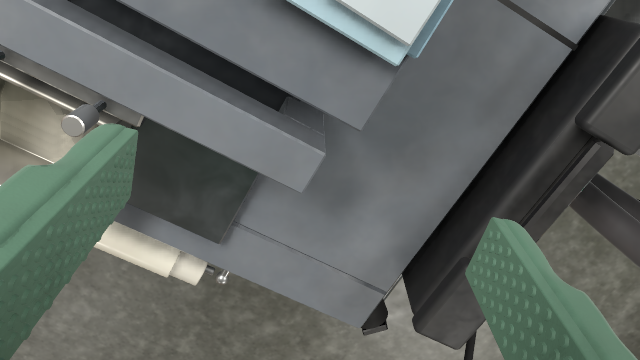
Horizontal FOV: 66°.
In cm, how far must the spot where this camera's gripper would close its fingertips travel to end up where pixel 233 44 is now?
25.9

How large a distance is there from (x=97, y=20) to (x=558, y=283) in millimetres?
410

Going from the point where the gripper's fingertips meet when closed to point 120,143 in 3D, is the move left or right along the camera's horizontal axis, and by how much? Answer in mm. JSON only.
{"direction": "left", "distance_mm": 49}

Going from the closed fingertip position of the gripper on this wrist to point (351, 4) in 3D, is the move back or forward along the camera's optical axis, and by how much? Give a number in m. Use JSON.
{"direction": "forward", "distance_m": 0.183}

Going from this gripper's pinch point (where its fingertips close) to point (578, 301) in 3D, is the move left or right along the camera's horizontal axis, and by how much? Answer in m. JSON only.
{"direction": "right", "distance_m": 0.062}

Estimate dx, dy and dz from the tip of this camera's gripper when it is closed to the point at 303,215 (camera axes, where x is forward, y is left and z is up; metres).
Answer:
(0.447, 0.018, -0.035)

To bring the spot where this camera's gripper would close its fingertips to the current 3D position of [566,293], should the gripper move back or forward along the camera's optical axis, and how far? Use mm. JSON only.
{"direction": "back", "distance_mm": 31}

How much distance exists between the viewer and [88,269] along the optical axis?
5.223 ft

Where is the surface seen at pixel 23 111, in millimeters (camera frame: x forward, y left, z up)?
(515, 311, 72)

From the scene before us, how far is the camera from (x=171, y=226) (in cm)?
59.7

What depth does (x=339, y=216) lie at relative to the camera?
0.594m

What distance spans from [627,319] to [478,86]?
5.228 ft

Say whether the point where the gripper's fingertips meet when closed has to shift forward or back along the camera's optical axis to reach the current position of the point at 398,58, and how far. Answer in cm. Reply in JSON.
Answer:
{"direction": "forward", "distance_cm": 20.9}

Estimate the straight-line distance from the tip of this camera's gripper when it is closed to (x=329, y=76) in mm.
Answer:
253

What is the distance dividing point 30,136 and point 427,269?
1.580 feet

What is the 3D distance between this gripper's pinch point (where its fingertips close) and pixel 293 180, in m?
0.291

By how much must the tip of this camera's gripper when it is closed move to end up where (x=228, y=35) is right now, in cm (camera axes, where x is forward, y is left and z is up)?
(22.2, 6.7, 11.6)

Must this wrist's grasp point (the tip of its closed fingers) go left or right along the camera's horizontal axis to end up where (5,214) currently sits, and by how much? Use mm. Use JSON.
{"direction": "left", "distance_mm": 54}

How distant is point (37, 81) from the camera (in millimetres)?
446

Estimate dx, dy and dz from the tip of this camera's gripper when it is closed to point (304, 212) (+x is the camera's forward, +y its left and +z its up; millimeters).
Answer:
(445, 17, -31)
